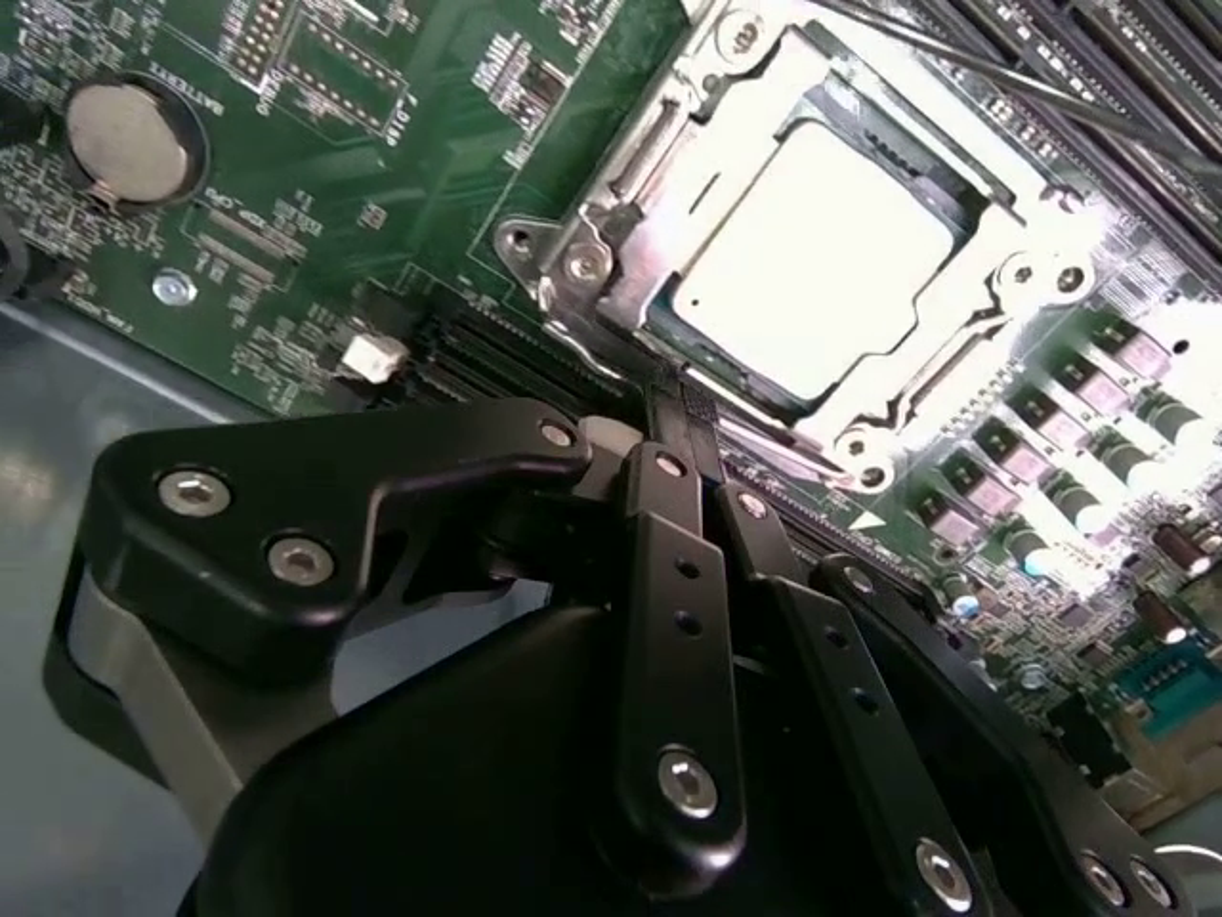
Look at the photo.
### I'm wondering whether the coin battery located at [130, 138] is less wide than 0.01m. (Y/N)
N.

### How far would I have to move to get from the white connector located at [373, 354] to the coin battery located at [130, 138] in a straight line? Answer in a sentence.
They're about 0.055m apart.

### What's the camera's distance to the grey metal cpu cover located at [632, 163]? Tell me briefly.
0.133m from the camera.

